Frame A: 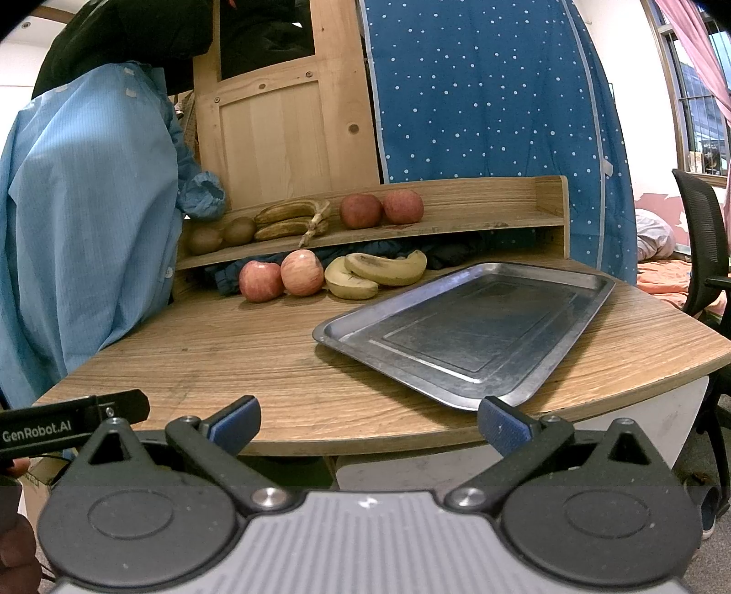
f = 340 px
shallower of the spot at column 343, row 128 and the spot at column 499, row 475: the spot at column 499, row 475
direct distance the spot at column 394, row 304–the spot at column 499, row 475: 298mm
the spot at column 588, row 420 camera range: 170mm
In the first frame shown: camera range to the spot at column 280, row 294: 472mm
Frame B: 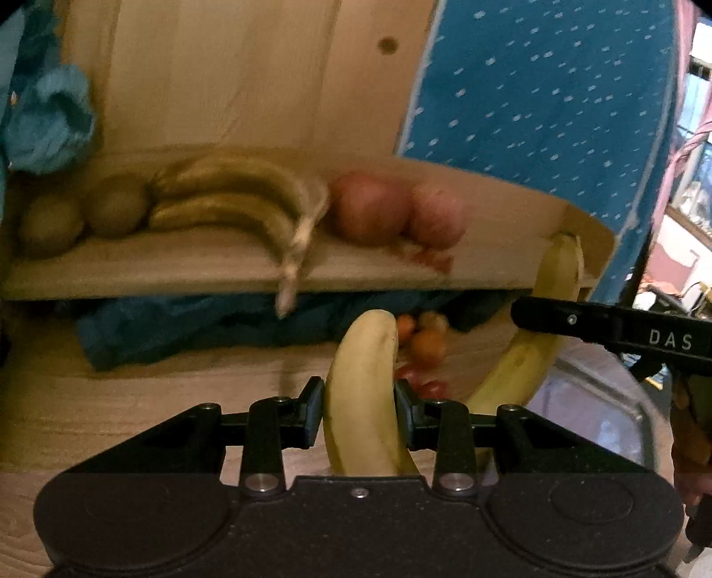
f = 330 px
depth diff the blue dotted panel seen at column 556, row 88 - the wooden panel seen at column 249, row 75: 61mm
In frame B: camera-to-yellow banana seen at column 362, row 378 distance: 134mm
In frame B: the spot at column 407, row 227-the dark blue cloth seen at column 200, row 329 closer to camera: the dark blue cloth seen at column 200, row 329
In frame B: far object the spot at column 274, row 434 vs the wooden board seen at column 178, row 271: the wooden board seen at column 178, row 271
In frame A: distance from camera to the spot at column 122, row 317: 385mm
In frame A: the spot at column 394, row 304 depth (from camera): 355mm
